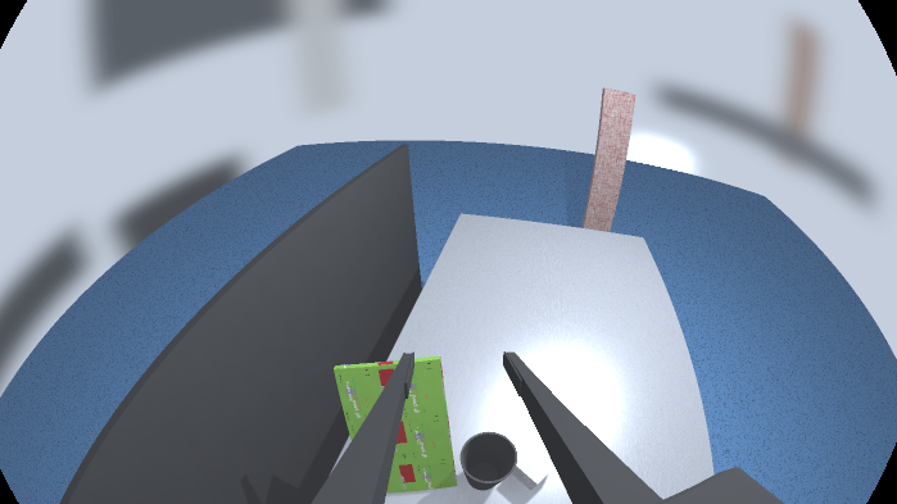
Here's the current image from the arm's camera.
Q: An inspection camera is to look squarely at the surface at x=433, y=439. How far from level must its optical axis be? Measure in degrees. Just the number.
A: 34
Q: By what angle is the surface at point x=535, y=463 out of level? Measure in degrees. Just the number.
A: 0
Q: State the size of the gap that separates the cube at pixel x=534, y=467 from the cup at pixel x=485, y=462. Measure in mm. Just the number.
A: 12
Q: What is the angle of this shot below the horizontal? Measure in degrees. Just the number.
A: 34
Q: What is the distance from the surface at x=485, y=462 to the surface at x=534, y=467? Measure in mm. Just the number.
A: 87
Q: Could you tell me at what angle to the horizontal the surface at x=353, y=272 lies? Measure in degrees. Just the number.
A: 90
